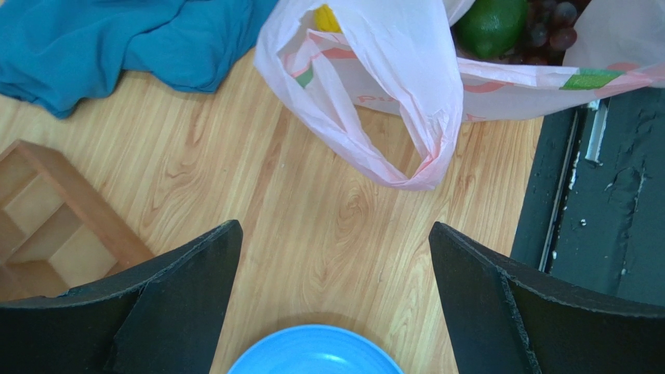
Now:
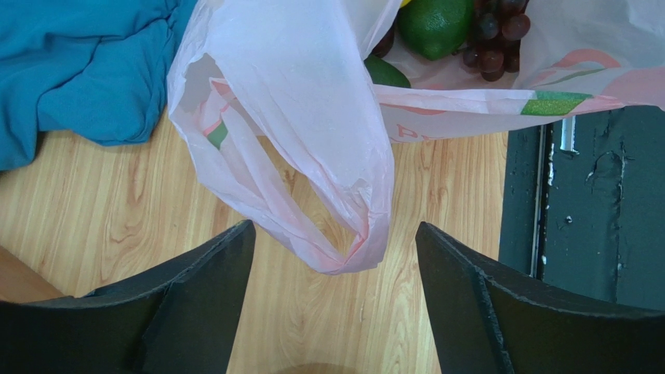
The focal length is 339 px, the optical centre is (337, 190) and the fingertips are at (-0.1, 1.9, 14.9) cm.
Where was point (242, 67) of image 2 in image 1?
[353, 17]
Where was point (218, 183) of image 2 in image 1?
[308, 110]
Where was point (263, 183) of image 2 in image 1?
[345, 116]
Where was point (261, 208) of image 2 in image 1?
[344, 133]
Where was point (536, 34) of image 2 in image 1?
[581, 47]
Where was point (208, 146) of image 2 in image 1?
[296, 85]
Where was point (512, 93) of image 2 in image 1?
[559, 69]
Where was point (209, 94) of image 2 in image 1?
[301, 44]
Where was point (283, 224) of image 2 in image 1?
[362, 146]
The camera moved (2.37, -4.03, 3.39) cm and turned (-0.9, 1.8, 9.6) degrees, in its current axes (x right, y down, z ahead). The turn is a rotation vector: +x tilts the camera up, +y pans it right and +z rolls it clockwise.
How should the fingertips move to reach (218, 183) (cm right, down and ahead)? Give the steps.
In image 1: (308, 110)
Lens distortion: small
Without the rotation = (308, 110) rotated by (0.9, -1.8, -9.6) degrees = (284, 111)
Parallax in y = 111 - 183 = -72 px
Pixels from centre = 111 - 190 = -79 px
Depth = (focal length × move down - pixels from centre × move ahead) / parallax = (339 × (-4.03) - (-79) × 3.39) / (-72) = (-1366.17 - (-267.81)) / (-72) = -1098.36 / (-72) = 15.3 cm
Right of the camera = (x - centre x) × depth / focal length = (218 - 337) × 15.3 / 339 = -5.4 cm
Down from the camera = (y - centre y) × depth / focal length = (183 - 190) × 15.3 / 339 = -0.3 cm
Offset = (right, down, depth) - fingertips = (-5.4, -0.3, 15.3) - (-0.1, 1.9, 14.9) = (-5.3, -2.2, 0.4) cm
Between the fingers? no
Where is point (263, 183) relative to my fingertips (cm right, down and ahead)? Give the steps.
In image 1: (345, 116)
Lens distortion: small
Without the rotation = (345, 116) rotated by (0.9, -1.8, -9.6) degrees = (321, 111)
Parallax in y = 111 - 183 = -72 px
Pixels from centre = 111 - 190 = -79 px
Depth = (focal length × move down - pixels from centre × move ahead) / parallax = (339 × (-4.03) - (-79) × 3.39) / (-72) = (-1366.17 - (-267.81)) / (-72) = -1098.36 / (-72) = 15.3 cm
Right of the camera = (x - centre x) × depth / focal length = (263 - 337) × 15.3 / 339 = -3.3 cm
Down from the camera = (y - centre y) × depth / focal length = (183 - 190) × 15.3 / 339 = -0.3 cm
Offset = (right, down, depth) - fingertips = (-3.3, -0.3, 15.3) - (-0.1, 1.9, 14.9) = (-3.2, -2.2, 0.4) cm
Between the fingers? no
